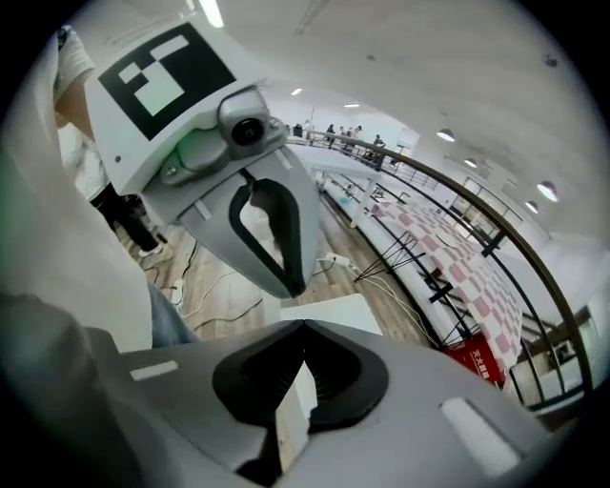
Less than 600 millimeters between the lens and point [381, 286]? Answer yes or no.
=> no
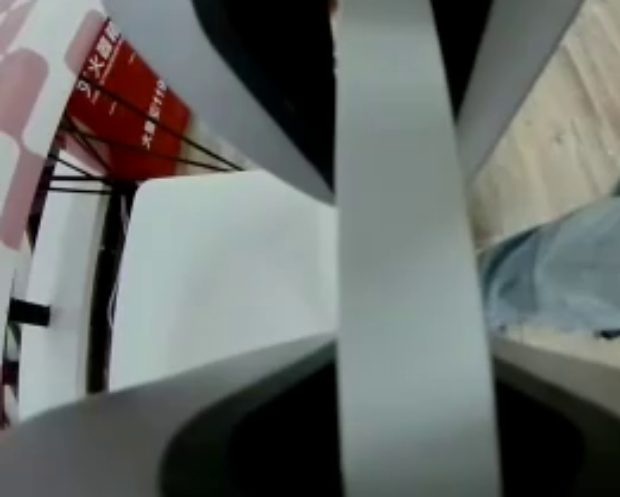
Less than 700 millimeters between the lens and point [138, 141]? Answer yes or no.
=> no
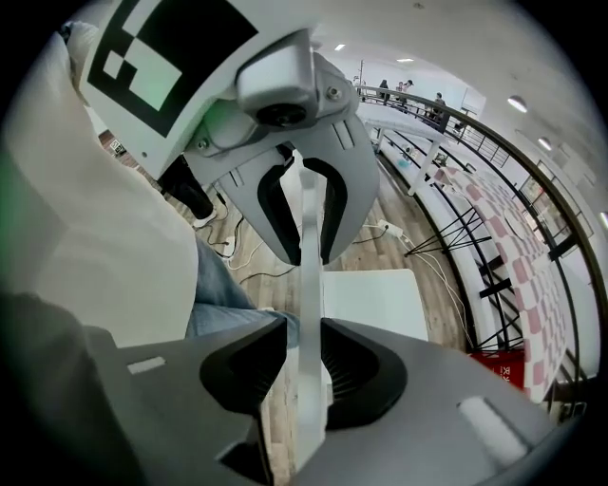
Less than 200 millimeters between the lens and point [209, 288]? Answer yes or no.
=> no
